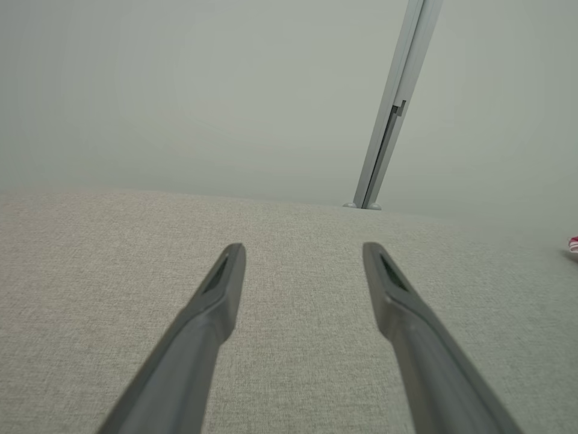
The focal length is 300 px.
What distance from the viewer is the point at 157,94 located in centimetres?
62.4

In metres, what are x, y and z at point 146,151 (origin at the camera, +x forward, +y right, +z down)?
(0.681, -0.312, -0.144)

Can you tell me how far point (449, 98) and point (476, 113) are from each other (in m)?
0.082

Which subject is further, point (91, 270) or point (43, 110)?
point (43, 110)

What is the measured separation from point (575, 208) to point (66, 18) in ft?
4.378

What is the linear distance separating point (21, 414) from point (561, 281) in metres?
0.522

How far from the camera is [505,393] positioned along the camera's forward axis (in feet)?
0.639

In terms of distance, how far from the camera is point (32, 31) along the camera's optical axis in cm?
55.9

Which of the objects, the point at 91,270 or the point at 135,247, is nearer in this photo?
the point at 91,270

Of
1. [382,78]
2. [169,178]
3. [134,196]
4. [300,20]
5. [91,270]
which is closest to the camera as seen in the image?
[91,270]

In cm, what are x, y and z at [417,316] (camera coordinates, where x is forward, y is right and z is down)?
(6.9, 3.2, 2.4)

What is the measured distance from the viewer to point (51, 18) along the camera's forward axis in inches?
21.68

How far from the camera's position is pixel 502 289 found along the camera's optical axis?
301 millimetres

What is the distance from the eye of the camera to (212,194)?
73.8 cm

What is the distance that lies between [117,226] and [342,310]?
0.253 m

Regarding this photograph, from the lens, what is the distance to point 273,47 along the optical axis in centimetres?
59.0

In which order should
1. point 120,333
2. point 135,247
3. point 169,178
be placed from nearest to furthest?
point 120,333 → point 135,247 → point 169,178

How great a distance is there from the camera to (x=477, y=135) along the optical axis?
69.7cm

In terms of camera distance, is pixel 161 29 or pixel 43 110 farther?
pixel 43 110

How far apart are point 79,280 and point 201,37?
50.9 cm

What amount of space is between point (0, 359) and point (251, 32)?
598 millimetres

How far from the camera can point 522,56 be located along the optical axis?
60.8 centimetres

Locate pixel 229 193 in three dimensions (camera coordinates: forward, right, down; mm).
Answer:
(741, -143, -58)
